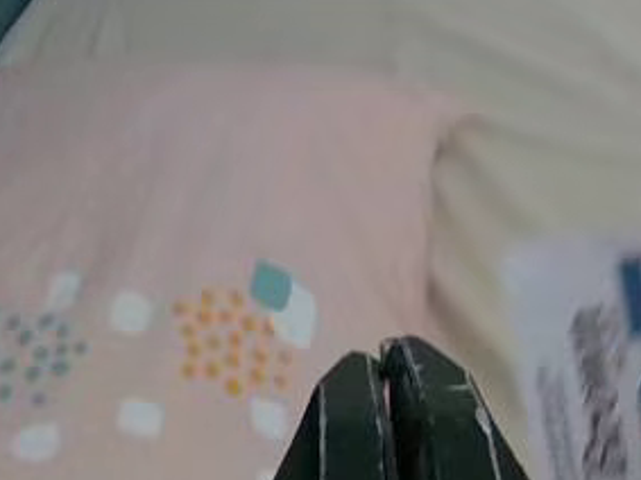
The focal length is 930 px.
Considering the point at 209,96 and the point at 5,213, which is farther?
the point at 209,96

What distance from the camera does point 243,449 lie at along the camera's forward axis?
0.38 metres

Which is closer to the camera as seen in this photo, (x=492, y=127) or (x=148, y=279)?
(x=148, y=279)

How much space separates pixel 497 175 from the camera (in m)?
0.64

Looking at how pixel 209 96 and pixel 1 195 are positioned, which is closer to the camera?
pixel 1 195

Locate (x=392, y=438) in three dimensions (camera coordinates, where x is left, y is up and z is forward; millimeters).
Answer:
(-7, -19, 89)

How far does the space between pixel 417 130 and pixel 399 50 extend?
0.569 feet

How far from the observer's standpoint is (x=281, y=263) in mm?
455

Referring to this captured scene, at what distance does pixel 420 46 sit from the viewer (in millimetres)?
758

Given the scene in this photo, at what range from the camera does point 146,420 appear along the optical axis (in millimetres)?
374

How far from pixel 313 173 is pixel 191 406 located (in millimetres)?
175

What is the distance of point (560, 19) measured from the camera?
0.77 m

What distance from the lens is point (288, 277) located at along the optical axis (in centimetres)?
45.0

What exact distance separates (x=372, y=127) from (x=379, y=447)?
19.48 inches

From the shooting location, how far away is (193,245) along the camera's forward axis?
1.466ft

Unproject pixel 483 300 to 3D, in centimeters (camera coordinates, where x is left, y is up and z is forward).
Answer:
(-9.9, -3.6, 56.3)

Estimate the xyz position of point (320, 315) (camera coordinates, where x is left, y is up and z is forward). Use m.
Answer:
(0.000, -0.036, 0.443)

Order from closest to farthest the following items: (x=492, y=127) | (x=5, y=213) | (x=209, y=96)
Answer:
(x=5, y=213) → (x=209, y=96) → (x=492, y=127)

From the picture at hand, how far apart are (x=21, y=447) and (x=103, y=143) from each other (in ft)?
0.65

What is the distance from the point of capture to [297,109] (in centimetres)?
55.5

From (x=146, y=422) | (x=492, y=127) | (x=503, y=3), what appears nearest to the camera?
(x=146, y=422)

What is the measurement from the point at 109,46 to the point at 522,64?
0.34 metres
